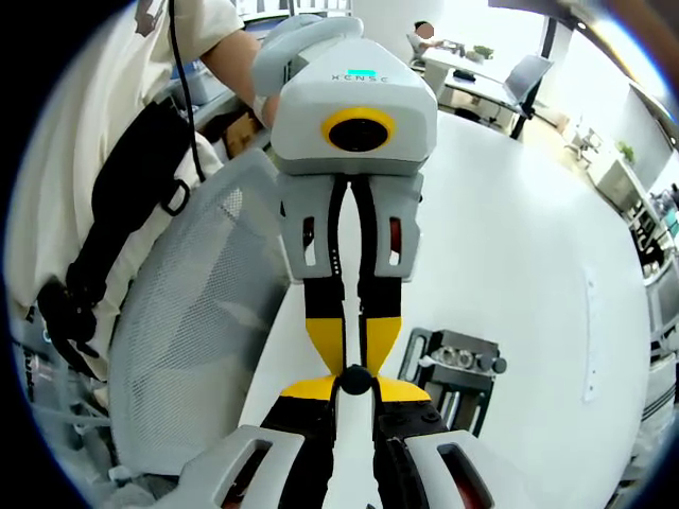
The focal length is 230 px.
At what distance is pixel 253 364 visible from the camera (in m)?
0.312

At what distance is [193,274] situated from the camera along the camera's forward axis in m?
0.232

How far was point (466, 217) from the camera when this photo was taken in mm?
358

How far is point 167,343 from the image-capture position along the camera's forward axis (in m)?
0.200

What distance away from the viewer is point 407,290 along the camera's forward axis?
0.305m

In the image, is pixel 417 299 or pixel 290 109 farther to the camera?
pixel 417 299

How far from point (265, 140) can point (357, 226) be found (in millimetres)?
1567

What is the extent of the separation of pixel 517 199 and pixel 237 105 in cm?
186.2

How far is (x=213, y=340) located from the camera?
26.1 cm

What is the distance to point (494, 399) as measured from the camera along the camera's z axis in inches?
9.04

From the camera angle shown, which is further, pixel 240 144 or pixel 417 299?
pixel 240 144

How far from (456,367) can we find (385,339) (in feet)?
0.492

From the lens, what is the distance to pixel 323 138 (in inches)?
3.18

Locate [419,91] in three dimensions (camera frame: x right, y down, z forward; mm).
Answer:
(24, -62, 58)

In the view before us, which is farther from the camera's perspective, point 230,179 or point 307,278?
point 230,179

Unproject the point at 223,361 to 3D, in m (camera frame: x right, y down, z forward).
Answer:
(-0.183, 0.132, 0.271)

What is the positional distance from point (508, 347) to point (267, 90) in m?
0.385
